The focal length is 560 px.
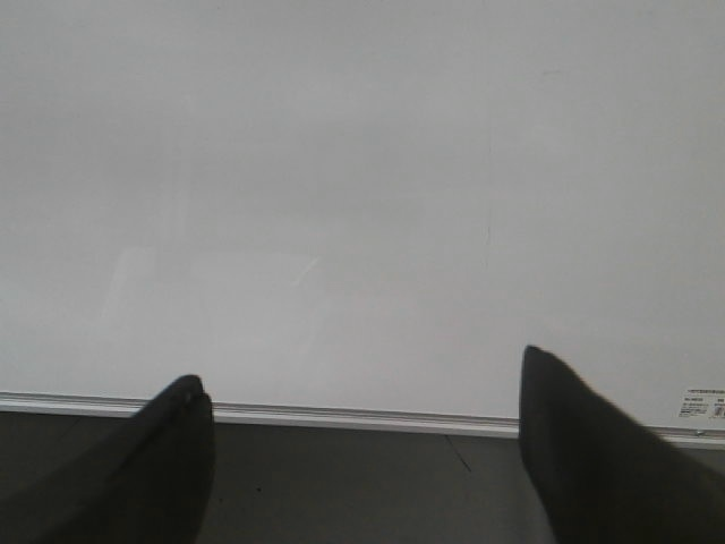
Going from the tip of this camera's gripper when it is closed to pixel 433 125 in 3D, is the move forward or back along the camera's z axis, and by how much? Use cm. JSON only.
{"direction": "forward", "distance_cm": 19.2}

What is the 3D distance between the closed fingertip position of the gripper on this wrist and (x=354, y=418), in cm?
31.3

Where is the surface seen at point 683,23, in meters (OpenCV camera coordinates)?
(0.163, -0.118, 0.282)

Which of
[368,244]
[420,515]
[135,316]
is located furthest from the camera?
[420,515]

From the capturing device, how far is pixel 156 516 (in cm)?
8.8

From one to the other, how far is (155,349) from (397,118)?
0.759ft

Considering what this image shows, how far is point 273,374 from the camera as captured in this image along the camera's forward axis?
1.313 ft

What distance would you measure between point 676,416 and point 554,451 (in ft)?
1.217

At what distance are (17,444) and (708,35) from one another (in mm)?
1260

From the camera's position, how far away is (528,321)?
0.369m

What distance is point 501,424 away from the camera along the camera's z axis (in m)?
0.415

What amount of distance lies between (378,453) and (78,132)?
0.910 metres

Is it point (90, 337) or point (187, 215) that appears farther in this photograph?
point (90, 337)

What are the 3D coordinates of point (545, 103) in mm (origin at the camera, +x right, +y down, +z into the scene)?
(100, -83, 302)

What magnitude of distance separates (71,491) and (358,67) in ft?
0.858

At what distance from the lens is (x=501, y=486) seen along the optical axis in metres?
1.061

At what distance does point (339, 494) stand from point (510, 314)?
0.797m

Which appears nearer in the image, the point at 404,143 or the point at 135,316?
the point at 404,143

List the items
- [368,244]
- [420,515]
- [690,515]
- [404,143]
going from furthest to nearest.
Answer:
[420,515], [368,244], [404,143], [690,515]

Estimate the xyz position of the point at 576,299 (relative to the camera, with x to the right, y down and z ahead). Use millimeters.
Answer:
(139, 26, 360)

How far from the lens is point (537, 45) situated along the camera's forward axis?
28.8cm

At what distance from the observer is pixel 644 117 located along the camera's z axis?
0.304 meters

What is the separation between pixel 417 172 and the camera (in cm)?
32.2

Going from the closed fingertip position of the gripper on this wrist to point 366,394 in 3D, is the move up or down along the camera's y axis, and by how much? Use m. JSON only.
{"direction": "down", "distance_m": 0.067}

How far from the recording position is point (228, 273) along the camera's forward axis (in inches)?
14.13

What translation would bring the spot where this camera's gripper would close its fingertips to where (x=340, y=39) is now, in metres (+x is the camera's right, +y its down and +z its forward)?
(-0.013, -0.146, 0.173)

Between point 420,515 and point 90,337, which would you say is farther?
point 420,515
